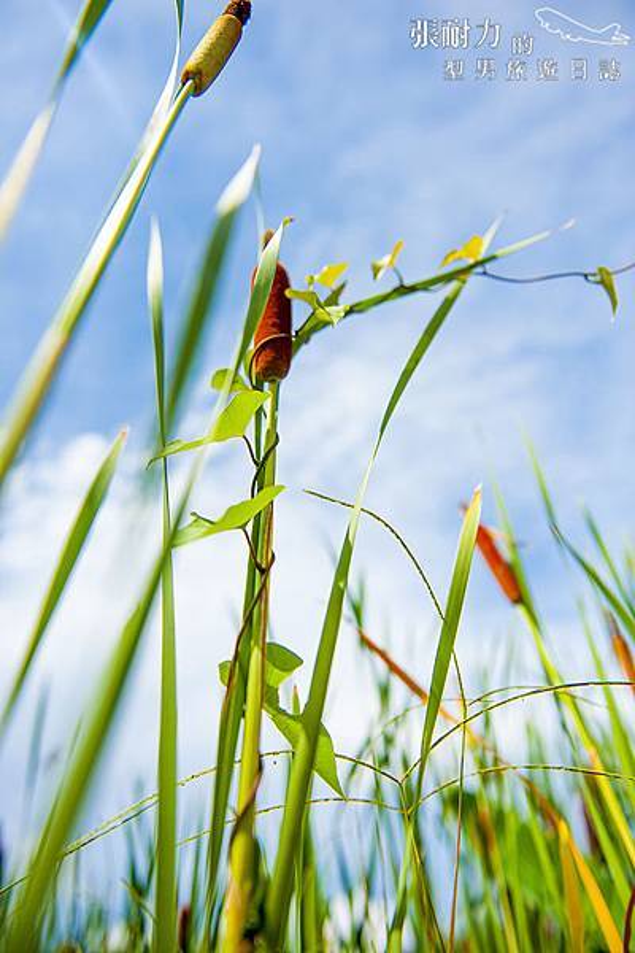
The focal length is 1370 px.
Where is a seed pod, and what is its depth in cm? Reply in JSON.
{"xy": [273, 332], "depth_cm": 142.0}
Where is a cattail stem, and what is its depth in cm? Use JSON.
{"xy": [251, 718], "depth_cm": 123.7}
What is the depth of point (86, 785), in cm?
86.8
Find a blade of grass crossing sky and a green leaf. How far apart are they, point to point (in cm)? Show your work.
Blade of grass crossing sky: pixel (329, 650), depth ≈ 122.9 cm
Green leaf: pixel (451, 626), depth ≈ 134.0 cm
Offset across the image ≈ 12.1 cm
Depth offset = 134.0 − 122.9 = 11.1 cm
Straight-line distance = √(offset across the image² + depth offset²) = √(12.1² + 11.1²) = 16.4 cm
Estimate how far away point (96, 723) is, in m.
0.88
